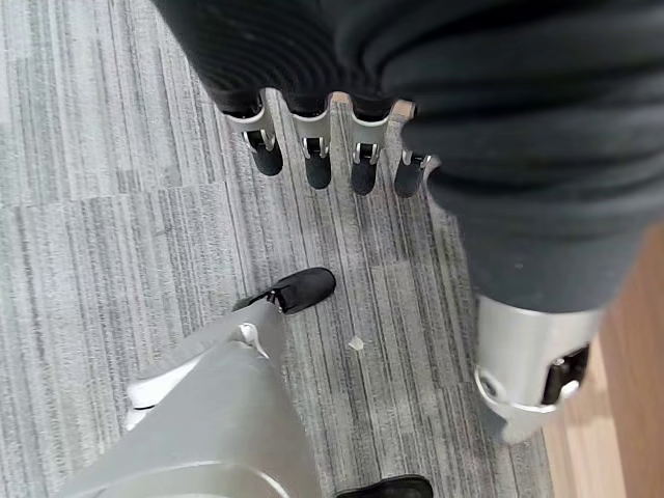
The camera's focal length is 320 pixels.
> So which is further, the surface at column 46, row 386 or the surface at column 488, row 232? Reply in plain English.
Checking the surface at column 46, row 386 against the surface at column 488, row 232, the farther from the camera turns out to be the surface at column 46, row 386.
> How far is the surface at column 123, row 385 to the surface at column 90, row 143? In cm, please. Reply in plain English.
The straight-line distance between the surface at column 123, row 385 and the surface at column 90, row 143 is 40.7 cm.
> Depth reading at the surface at column 576, row 300? In cm, please. Reply in plain English.
The camera sees the surface at column 576, row 300 at a depth of 6.7 cm.
> Quick one: the surface at column 151, row 468 or the surface at column 379, row 385, which is farther out from the camera? Reply in plain English.
Given the surface at column 379, row 385 and the surface at column 151, row 468, the farther one from the lens is the surface at column 379, row 385.
> I'd like to know the distance between the surface at column 46, row 386 and the surface at column 151, row 468. In cm, please. Reply in plain English.
Measured point to point, the surface at column 46, row 386 and the surface at column 151, row 468 are 61.3 cm apart.
> Distance of the surface at column 123, row 385 from the lens? In cm, please. Reply in plain English.
From the viewpoint of this photo, the surface at column 123, row 385 is 54.1 cm away.
> Tell me how far into the scene the surface at column 90, row 143 sits, measured from the camera. In cm, please. Reply in plain English.
The surface at column 90, row 143 has a depth from the camera of 55.0 cm.
